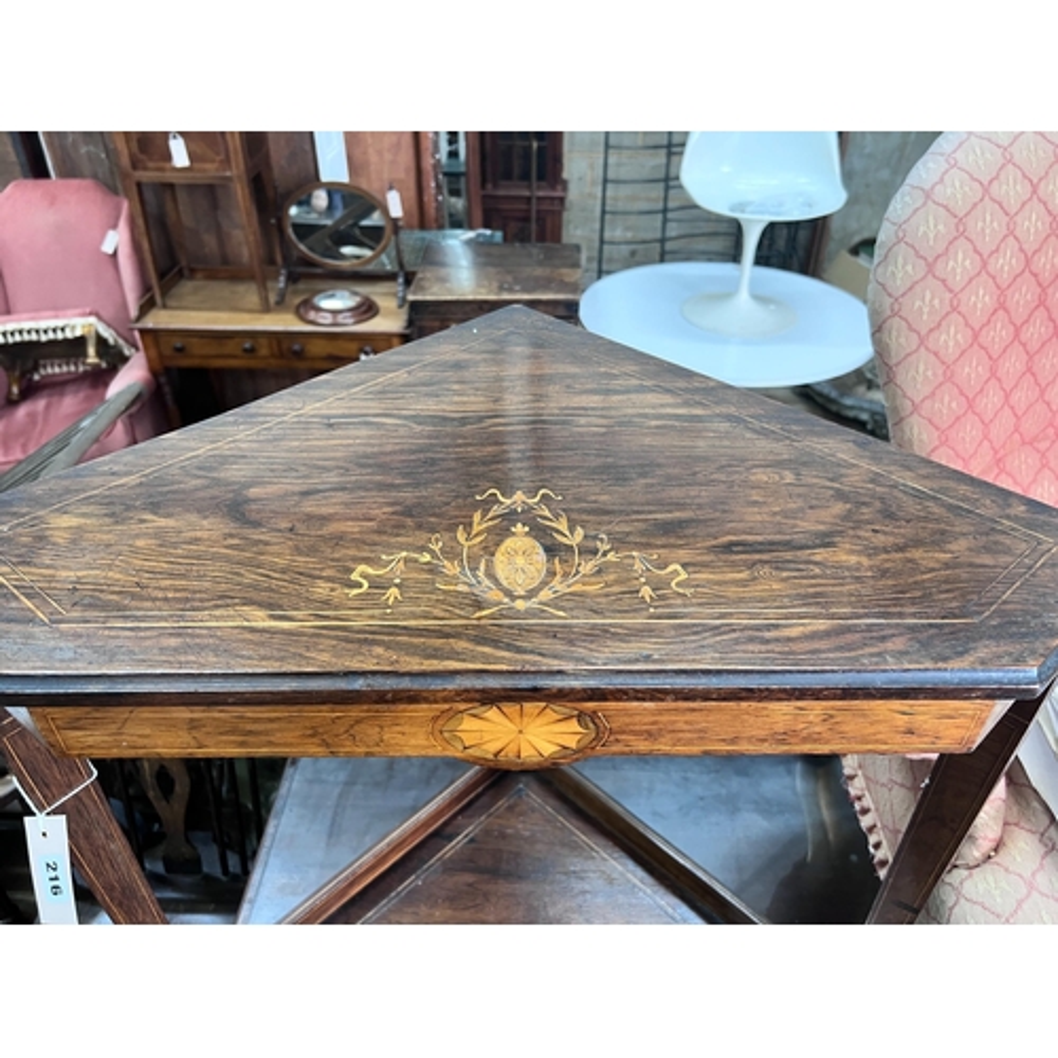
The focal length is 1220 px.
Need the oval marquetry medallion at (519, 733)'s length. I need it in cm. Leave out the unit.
11.7

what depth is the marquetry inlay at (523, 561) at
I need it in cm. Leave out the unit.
86.7

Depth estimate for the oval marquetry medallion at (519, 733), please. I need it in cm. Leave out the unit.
84.7

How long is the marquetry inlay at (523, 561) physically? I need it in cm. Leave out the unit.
23.0

